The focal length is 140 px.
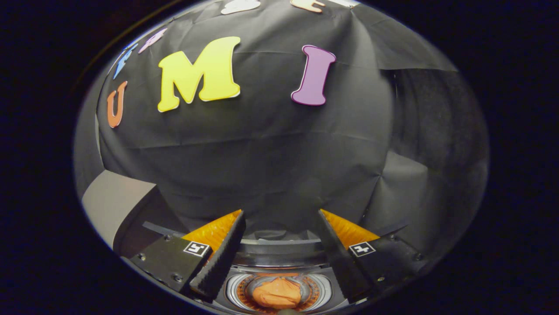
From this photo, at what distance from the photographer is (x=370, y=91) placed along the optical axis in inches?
15.95

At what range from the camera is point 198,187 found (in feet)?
1.91

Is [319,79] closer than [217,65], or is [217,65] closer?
[217,65]

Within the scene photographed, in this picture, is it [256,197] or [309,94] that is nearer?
[309,94]

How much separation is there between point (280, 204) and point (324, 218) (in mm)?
642

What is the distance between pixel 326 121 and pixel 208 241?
554 millimetres

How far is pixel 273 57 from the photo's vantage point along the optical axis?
1.172ft

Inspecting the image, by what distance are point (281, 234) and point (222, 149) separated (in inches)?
32.59

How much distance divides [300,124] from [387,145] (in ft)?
1.25

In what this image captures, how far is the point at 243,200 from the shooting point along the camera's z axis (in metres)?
0.67

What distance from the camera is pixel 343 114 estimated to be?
1.608ft

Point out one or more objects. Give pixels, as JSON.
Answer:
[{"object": "washing machine", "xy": [279, 256]}]

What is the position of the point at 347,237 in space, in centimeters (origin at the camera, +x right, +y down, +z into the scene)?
(5.1, 7.1, 8.6)

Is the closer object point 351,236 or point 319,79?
point 351,236

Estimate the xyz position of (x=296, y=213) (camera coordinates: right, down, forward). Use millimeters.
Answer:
(76, 354, 754)

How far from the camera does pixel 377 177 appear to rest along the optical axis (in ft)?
1.72

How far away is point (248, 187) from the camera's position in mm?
631

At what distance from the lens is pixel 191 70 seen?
0.31 m
